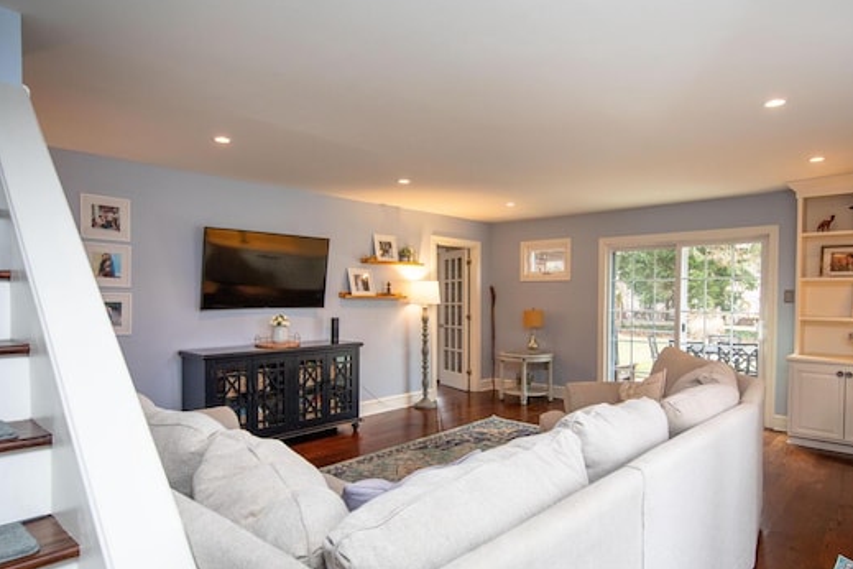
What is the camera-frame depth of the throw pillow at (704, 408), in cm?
222.4
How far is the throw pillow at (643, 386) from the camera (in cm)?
340.6
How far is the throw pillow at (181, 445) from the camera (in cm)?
157.0
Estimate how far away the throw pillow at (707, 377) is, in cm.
294.7
